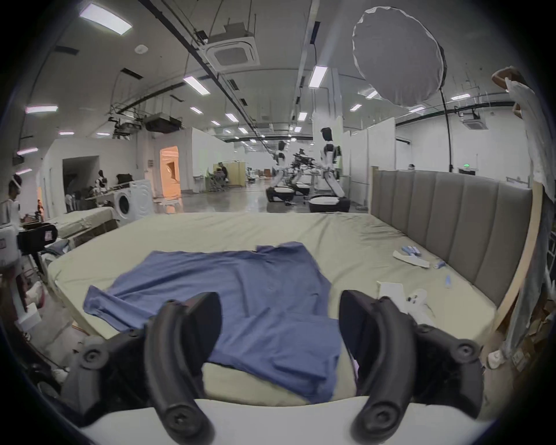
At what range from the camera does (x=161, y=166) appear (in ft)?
21.50

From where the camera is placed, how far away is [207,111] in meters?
6.77

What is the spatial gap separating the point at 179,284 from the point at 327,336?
406 mm

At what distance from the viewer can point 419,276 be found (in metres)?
0.39

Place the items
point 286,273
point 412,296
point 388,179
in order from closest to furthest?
1. point 412,296
2. point 286,273
3. point 388,179

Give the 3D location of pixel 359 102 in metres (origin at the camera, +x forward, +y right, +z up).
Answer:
(6.066, 4.022, 5.957)

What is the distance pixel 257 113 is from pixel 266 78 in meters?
2.32

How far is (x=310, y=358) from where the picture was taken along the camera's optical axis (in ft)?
0.67

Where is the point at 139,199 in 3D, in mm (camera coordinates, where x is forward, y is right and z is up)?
(2252, -2470, 420)

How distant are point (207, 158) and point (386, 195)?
8491 millimetres

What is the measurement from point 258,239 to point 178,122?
27.546ft

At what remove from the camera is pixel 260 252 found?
0.57m

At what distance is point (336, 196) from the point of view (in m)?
2.77

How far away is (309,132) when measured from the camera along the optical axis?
7463mm

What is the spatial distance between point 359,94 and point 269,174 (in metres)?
5.96

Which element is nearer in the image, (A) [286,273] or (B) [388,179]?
(A) [286,273]

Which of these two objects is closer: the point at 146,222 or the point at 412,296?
the point at 412,296

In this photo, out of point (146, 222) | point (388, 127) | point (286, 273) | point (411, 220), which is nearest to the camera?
point (286, 273)

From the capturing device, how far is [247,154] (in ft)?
25.53

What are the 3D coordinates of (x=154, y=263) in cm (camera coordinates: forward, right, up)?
(49.1, -46.1, -15.1)

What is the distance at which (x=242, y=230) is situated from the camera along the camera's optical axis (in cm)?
85.6

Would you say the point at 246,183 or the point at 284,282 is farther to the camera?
the point at 246,183

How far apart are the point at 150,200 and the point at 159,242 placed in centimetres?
269.8
